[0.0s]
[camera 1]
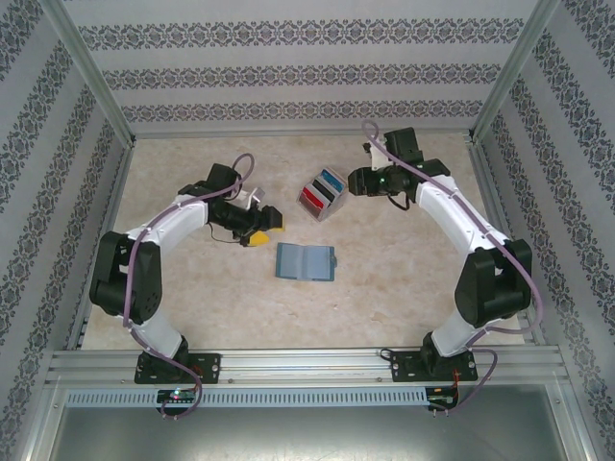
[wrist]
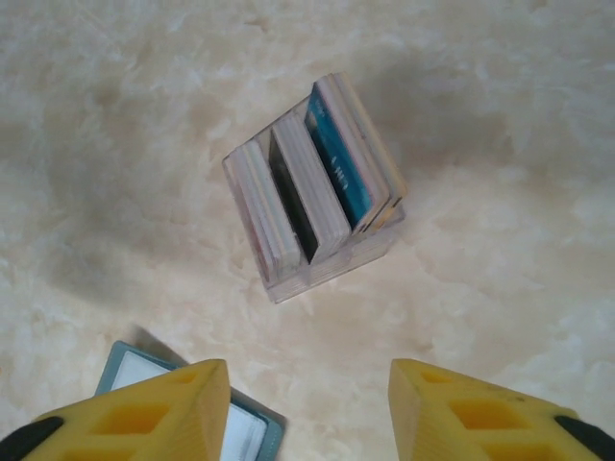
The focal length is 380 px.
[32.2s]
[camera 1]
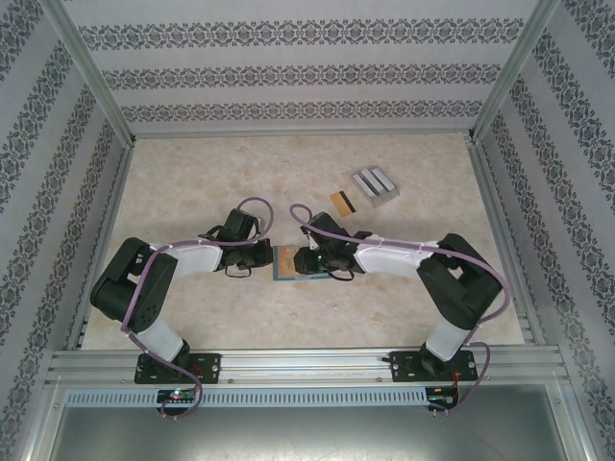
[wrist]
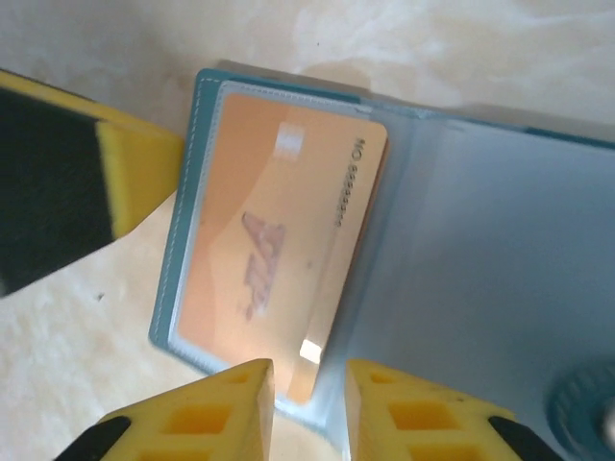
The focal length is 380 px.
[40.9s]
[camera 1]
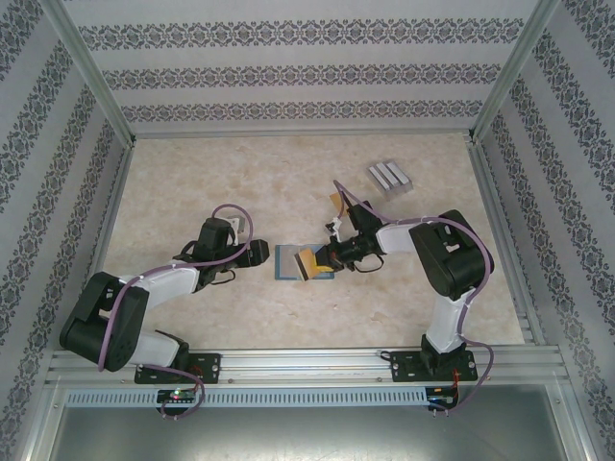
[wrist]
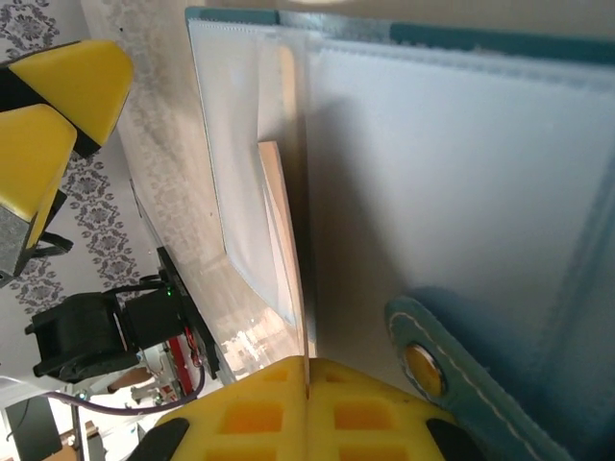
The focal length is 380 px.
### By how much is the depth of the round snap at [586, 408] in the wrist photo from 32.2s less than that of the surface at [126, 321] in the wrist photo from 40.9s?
34.8 cm

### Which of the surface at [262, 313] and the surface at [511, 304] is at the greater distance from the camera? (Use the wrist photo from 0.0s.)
The surface at [262, 313]

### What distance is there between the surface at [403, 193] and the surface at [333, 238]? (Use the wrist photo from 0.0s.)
4.7 cm

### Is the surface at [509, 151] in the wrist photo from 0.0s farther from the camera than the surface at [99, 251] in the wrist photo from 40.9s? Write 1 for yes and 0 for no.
0

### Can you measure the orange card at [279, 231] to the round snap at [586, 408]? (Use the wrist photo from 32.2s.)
8.7 cm

